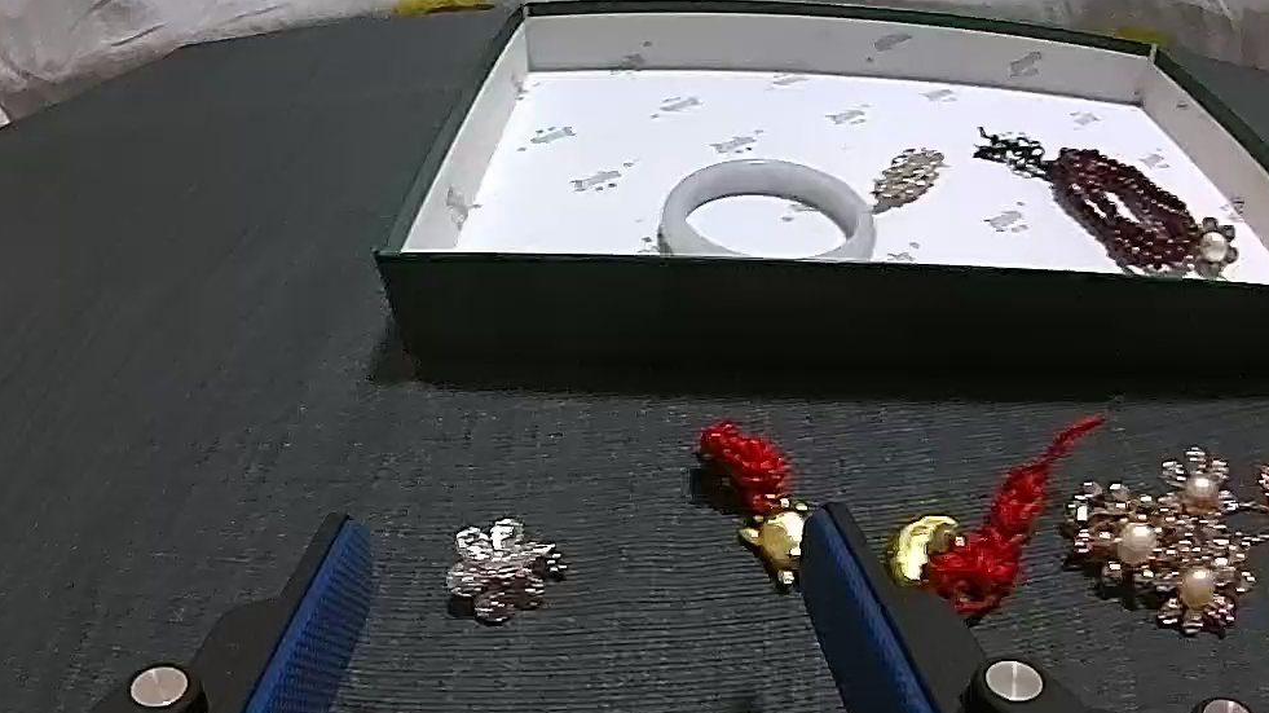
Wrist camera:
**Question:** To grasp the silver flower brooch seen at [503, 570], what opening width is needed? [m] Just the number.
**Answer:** 0.025

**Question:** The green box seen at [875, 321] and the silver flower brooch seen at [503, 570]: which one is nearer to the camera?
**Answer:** silver flower brooch

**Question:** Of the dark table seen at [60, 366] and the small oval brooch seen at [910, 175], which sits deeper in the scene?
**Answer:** small oval brooch

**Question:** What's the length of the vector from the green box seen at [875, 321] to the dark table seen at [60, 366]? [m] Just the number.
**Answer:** 0.253

